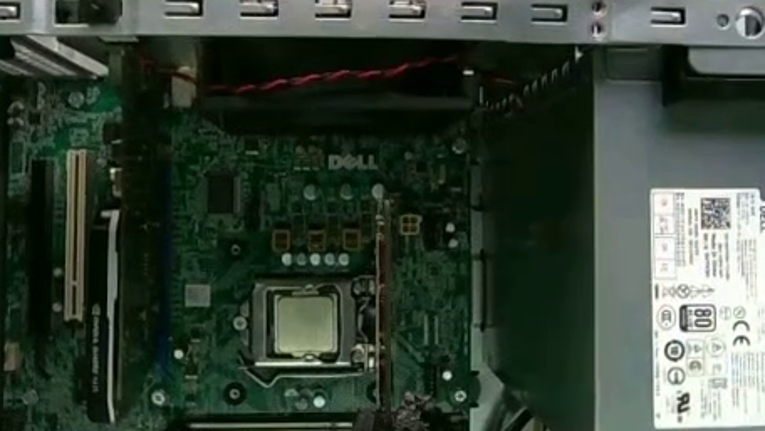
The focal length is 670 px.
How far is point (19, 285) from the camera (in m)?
0.343
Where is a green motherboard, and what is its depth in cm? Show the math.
Position in the image: (306, 264)
Edge pixels: (6, 309), (471, 323)
Size in pixels = sqrt((471 - 6)^2 + (323 - 309)^2) = 465 px
True size ≈ 24.3 cm
Distance from the camera = focal length * true size / size in pixels = 670 * 24.3 / 465 = 35.0 cm
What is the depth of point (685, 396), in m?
0.214
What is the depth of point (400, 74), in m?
0.210
